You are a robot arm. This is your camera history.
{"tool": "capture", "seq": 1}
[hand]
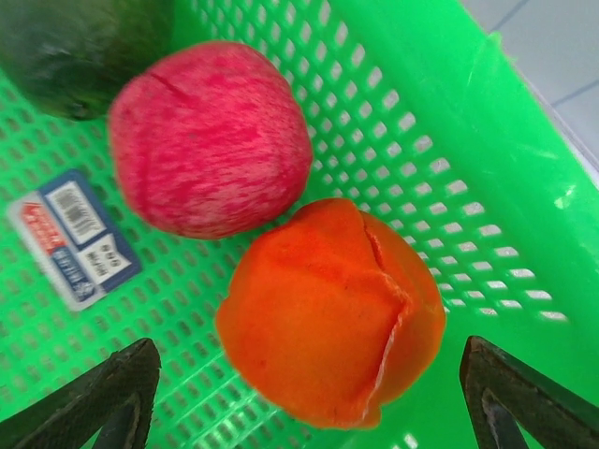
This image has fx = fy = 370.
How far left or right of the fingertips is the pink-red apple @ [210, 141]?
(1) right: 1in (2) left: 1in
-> (2) left: 1in
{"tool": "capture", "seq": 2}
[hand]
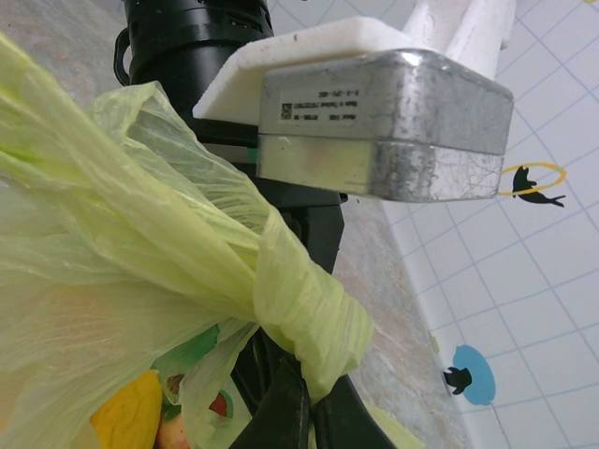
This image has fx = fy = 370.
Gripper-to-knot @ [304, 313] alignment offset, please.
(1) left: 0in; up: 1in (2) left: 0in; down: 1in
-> (1) left: 0in; up: 1in
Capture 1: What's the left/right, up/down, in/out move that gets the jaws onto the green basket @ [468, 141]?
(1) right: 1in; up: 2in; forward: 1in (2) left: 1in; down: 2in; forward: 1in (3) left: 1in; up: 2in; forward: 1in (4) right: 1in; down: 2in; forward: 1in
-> (1) right: 1in; up: 2in; forward: 1in
